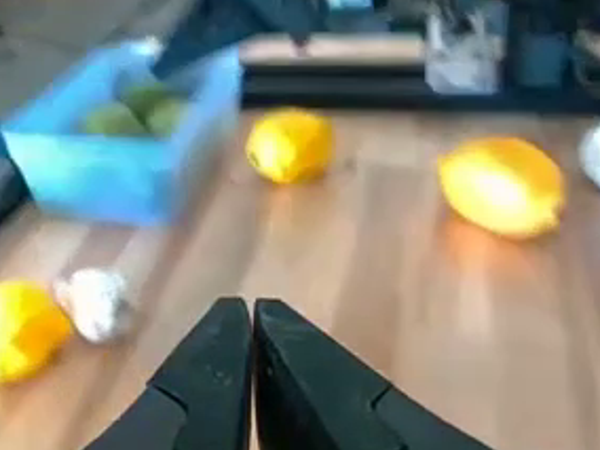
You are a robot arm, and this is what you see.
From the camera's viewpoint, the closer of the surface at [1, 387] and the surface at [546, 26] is the surface at [1, 387].
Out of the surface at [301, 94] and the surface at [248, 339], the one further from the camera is the surface at [301, 94].
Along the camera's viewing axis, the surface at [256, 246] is 43.8 cm out.
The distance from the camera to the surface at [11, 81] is 309.1 cm.
